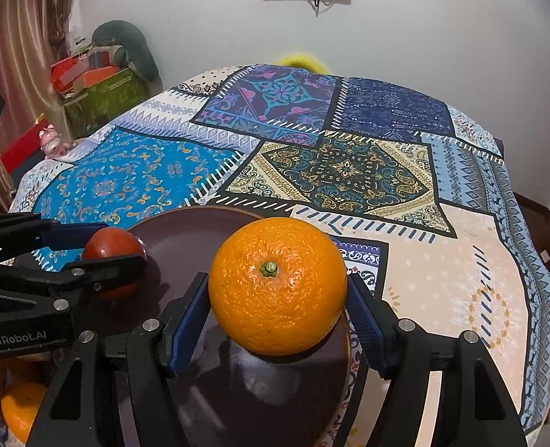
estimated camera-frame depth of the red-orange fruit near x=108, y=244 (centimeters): 12.5
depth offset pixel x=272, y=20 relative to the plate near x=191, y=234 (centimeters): 66.8
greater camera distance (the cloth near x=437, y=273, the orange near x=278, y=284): cloth
